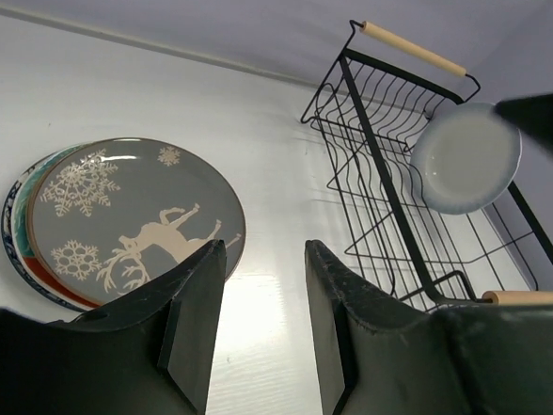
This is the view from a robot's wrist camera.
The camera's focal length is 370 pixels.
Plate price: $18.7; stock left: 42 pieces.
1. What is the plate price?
The plate price is $18.7.
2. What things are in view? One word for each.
Plates, rack, gripper
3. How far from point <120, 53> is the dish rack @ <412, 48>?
18.8 inches
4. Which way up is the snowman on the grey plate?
The animal on the grey plate is a reindeer, not a snowman.
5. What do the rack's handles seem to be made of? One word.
Wood
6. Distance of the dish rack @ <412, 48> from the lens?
24.4 inches
